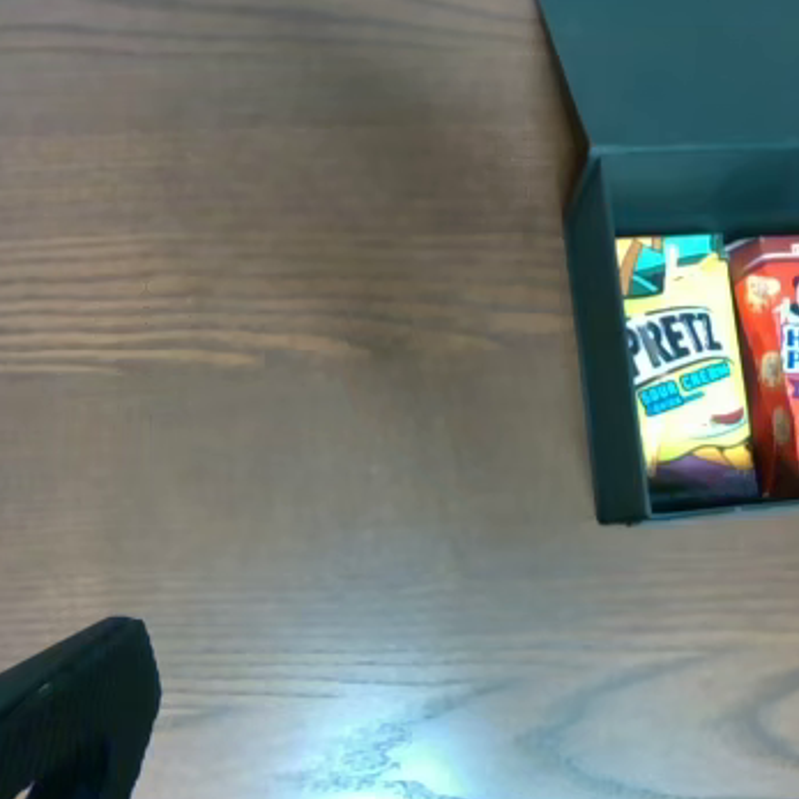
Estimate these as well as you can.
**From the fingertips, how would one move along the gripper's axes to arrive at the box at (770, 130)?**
Should be 14.3 cm right, 2.7 cm up and 33.5 cm forward.

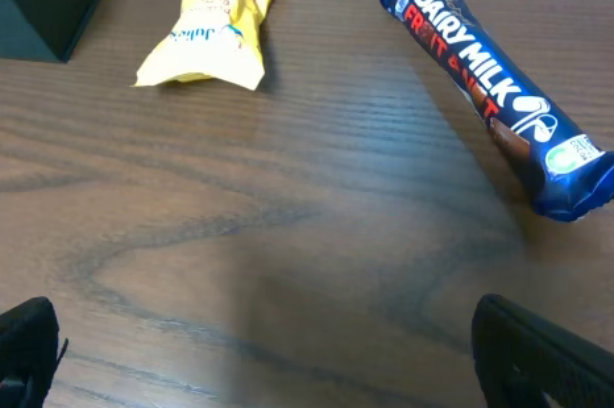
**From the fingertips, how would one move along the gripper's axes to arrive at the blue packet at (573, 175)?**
Should be 11.6 cm right, 0.6 cm up and 7.1 cm forward.

